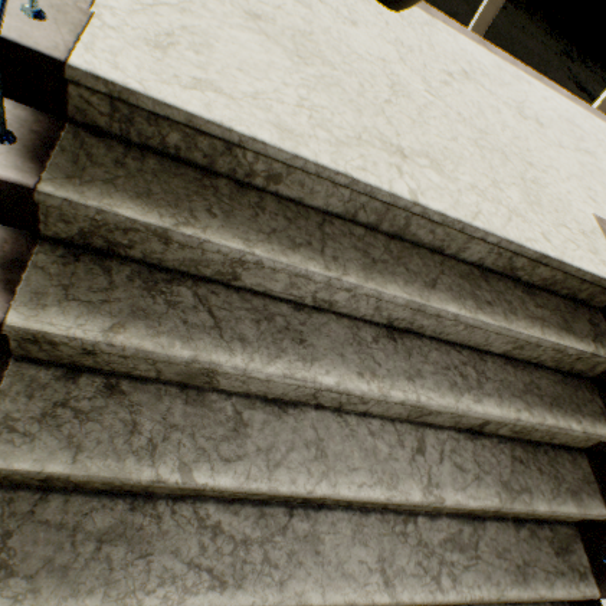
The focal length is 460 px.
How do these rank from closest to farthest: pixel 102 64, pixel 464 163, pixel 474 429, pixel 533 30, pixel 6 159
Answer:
1. pixel 6 159
2. pixel 102 64
3. pixel 474 429
4. pixel 464 163
5. pixel 533 30

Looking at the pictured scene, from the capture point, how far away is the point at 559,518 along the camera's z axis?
1.83 metres

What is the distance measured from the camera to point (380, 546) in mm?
1504

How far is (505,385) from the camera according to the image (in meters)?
1.76

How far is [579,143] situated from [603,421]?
2008mm

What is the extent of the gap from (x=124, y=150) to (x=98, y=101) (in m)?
0.13

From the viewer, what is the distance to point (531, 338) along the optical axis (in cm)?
174

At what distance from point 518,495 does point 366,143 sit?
1464mm

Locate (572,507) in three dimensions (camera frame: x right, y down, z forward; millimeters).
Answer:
(1119, 847, 1707)

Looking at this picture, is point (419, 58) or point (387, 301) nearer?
point (387, 301)

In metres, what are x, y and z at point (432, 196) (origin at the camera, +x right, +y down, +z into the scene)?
(0.48, -0.38, 1.72)

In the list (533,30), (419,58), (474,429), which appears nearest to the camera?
(474,429)

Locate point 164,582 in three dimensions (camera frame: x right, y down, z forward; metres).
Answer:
(-0.38, 0.78, 1.23)

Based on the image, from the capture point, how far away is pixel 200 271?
1506 mm

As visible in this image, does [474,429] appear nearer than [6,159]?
No

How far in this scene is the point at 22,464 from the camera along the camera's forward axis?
1162 millimetres

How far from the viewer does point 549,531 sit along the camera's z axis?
1.80 meters

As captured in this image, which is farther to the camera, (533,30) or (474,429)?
(533,30)

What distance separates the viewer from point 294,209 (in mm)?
1635

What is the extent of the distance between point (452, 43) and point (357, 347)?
96.3 inches

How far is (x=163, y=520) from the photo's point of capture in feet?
4.39

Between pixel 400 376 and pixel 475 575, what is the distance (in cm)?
82

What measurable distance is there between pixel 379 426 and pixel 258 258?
2.40 ft
